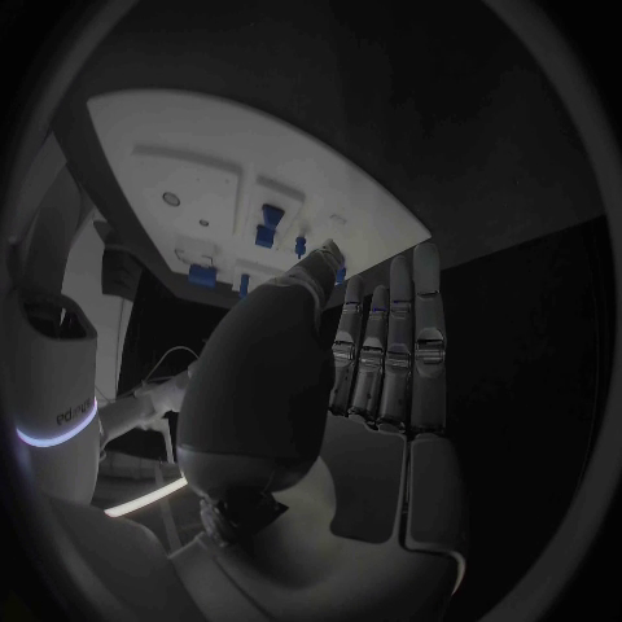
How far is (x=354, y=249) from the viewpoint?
0.238 m

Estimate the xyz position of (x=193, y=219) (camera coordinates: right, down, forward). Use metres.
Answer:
(-0.152, -0.093, 0.181)

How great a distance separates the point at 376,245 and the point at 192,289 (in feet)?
1.934

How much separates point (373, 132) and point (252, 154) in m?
0.100

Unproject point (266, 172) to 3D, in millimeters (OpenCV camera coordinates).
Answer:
(-43, -101, 138)

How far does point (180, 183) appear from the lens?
127 mm

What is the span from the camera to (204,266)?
0.305 metres

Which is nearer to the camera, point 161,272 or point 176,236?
point 176,236

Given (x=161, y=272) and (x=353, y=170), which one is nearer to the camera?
(x=353, y=170)

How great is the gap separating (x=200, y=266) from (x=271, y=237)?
0.217 meters

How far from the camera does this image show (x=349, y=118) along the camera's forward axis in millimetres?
99

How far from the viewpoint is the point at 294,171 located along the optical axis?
0.137m

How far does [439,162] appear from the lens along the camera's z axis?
0.362 ft

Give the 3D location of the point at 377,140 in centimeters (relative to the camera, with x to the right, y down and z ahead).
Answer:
(5.1, -11.0, 11.1)

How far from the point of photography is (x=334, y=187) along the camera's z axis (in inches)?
5.87

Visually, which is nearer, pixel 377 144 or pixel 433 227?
pixel 377 144

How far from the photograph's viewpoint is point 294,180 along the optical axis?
0.146 meters

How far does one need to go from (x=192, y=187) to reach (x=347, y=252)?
8.07 inches

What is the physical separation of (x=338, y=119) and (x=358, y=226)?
10.6 centimetres

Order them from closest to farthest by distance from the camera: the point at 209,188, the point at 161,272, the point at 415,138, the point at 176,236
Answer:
1. the point at 415,138
2. the point at 209,188
3. the point at 176,236
4. the point at 161,272

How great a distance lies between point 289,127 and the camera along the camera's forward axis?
103 mm

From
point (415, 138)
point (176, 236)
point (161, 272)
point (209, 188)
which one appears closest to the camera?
point (415, 138)

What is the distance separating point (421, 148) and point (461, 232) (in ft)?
0.415
